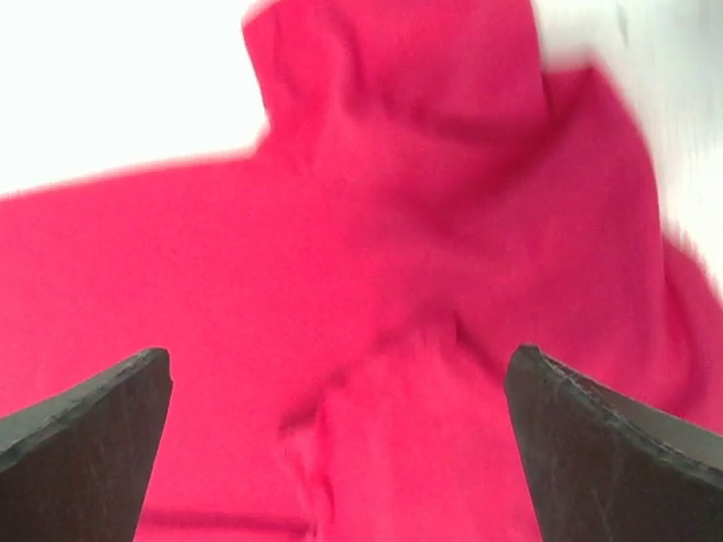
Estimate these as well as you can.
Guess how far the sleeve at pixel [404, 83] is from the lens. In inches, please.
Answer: ~11.7 inches
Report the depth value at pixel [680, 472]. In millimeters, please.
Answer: ~74 millimeters
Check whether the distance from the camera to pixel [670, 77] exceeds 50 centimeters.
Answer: no
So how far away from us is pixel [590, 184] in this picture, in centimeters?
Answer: ~27.1 centimeters
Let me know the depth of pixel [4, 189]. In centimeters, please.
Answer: ~43.1 centimeters
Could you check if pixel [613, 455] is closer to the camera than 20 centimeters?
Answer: yes
